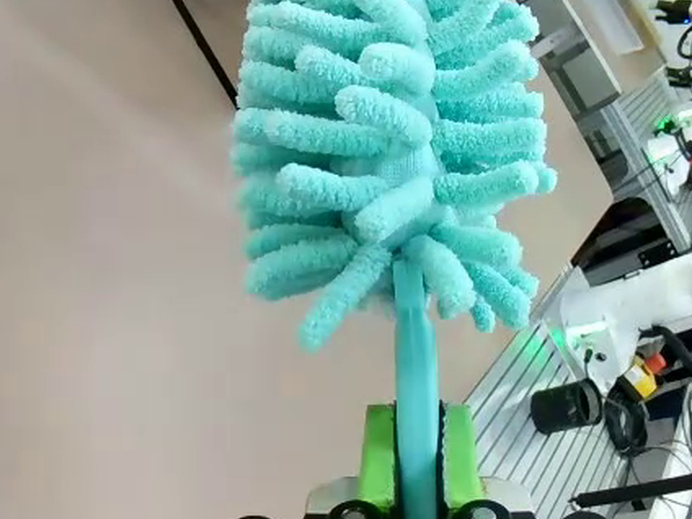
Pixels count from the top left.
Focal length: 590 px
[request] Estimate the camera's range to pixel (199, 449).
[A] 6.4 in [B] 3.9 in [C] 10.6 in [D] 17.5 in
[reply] [D]
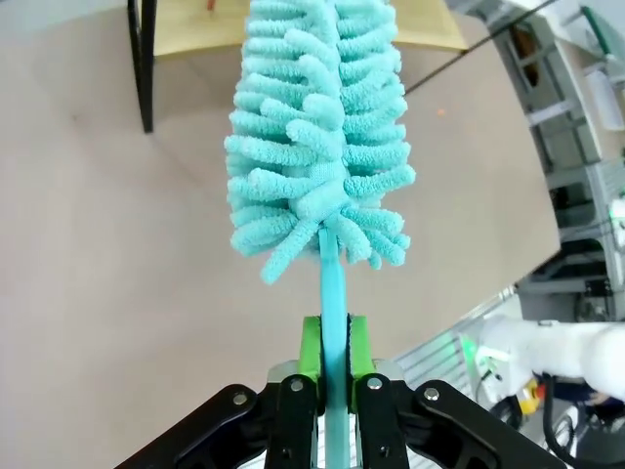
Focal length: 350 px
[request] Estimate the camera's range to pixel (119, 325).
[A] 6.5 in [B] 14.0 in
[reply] [B]
